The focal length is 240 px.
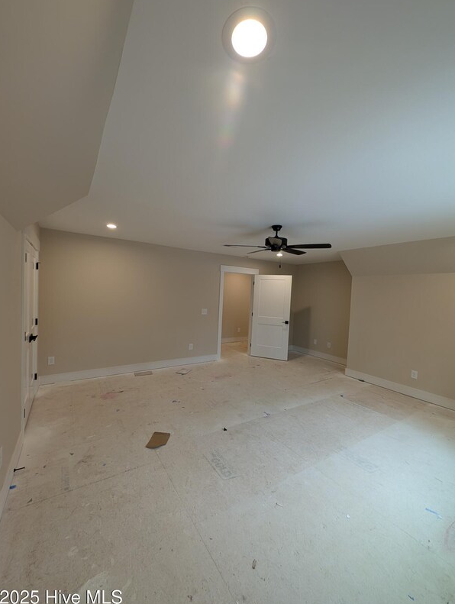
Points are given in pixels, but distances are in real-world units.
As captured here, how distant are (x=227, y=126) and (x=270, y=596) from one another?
245cm

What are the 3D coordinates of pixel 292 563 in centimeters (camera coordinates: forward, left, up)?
(137, -37, -150)

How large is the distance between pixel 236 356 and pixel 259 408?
2.46 metres

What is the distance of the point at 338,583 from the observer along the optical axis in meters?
1.30

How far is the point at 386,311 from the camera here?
4.19 meters

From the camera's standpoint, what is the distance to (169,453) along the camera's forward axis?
87.6 inches

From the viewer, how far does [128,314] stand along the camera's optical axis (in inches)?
169

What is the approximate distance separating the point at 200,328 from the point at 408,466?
378 cm

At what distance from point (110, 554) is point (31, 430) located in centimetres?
176

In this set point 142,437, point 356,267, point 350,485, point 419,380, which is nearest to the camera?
point 350,485

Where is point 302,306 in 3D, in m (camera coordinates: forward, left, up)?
(6.39, -2.00, -0.12)

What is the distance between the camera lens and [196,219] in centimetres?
287

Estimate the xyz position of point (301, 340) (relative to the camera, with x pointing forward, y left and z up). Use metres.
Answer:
(6.39, -1.98, -1.04)

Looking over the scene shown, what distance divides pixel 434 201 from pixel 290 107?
1.77 meters

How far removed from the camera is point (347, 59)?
893 mm

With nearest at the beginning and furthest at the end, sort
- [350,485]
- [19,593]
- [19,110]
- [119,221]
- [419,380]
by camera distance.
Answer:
[19,110] → [19,593] → [350,485] → [119,221] → [419,380]

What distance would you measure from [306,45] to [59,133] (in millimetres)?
1090

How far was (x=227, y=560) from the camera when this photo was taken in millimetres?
1367

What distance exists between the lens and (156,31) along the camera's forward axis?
0.82 meters

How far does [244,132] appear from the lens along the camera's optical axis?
4.34ft

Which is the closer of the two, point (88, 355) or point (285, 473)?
point (285, 473)

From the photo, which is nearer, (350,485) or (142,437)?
(350,485)
